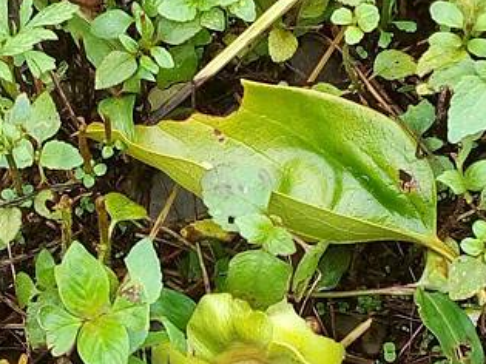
Input: Give me a length estimate for the yellow-green leaf near (307, 162). I need it in metres.
Output: 0.106
Input: distance from camera to the dry stick near (286, 5), in metres?
Output: 0.518
